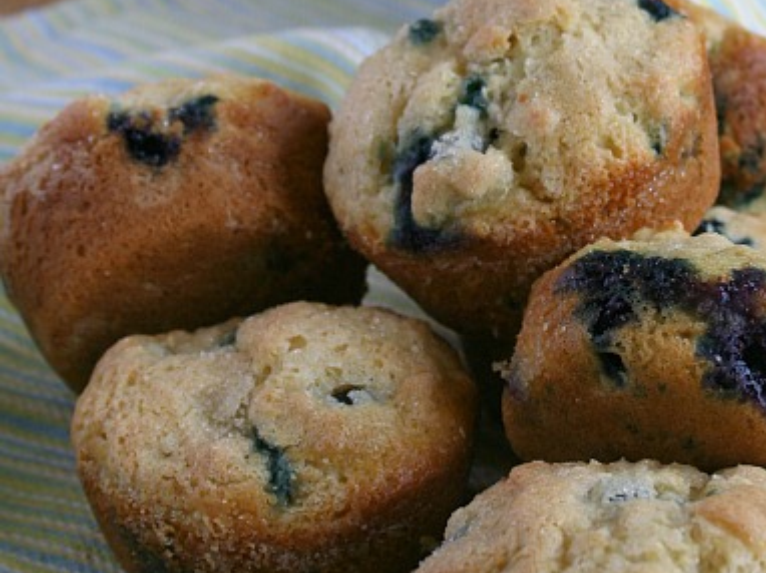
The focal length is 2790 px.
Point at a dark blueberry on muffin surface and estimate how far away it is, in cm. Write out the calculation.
Pixel: (161, 129)
Edge pixels: (123, 141), (213, 113)
Apparent size = √((213 − 123)² + (141 − 113)²) = 94 px
Physical size ≈ 1.7 cm
Depth = focal length × physical size ÷ apparent size = 2790 × 1.7 ÷ 94 = 50.5 cm
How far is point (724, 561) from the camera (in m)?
0.426
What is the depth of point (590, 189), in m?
0.485
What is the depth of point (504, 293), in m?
0.493
